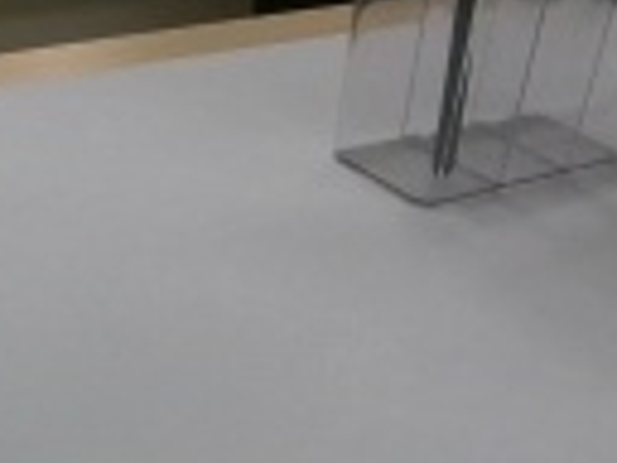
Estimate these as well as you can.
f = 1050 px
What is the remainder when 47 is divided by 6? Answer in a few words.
The remainder is 5.
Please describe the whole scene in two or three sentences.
A clear plastic container with thin divider lines stands on a plain pale grey surface, with something thin and dark upright inside it. A light wood-coloured edge runs along the top left, with a dark background beyond it. The rest of the surface is empty, and the photo is a little blurry.
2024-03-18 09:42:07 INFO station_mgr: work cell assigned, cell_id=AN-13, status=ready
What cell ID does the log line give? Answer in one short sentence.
The cell ID is AN-13.
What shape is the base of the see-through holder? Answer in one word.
Rectangular
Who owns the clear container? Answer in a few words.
Can't tell from the photo.
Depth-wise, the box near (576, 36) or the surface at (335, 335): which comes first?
surface at (335, 335)
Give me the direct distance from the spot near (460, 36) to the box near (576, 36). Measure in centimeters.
6.0
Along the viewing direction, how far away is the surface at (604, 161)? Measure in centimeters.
48.3
